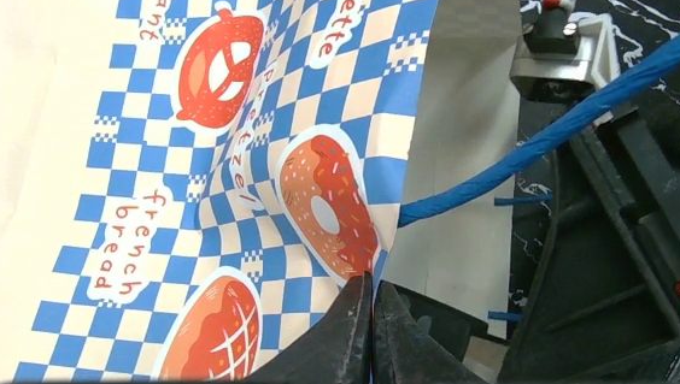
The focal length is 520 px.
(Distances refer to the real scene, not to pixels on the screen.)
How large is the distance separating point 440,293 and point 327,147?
0.223 meters

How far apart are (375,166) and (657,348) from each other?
12.7cm

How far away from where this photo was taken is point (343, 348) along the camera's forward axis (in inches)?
3.52

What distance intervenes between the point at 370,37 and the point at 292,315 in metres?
0.090

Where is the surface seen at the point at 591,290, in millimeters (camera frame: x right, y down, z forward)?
(99, 39, 196)

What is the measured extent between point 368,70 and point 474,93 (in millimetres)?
241

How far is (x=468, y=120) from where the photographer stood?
36.9 centimetres

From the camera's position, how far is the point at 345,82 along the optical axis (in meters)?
0.152

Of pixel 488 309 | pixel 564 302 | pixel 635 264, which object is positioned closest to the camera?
pixel 635 264

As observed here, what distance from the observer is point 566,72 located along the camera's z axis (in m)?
0.236

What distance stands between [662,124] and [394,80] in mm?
127

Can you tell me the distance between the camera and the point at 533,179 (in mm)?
363

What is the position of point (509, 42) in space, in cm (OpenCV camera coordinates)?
(11.7, -10.3, 35.8)

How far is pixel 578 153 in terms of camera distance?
0.651ft

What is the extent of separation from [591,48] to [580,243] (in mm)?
93

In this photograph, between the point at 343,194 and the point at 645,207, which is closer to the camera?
the point at 343,194

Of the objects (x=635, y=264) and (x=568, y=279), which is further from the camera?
(x=568, y=279)

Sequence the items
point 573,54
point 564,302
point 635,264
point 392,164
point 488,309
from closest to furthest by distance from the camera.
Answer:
point 392,164 → point 635,264 → point 564,302 → point 573,54 → point 488,309

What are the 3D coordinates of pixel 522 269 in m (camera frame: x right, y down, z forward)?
(0.125, 0.052, 0.344)

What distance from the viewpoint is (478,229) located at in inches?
14.01

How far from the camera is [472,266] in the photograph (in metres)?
0.348

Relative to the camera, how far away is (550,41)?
236mm

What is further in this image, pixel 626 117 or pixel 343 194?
pixel 626 117
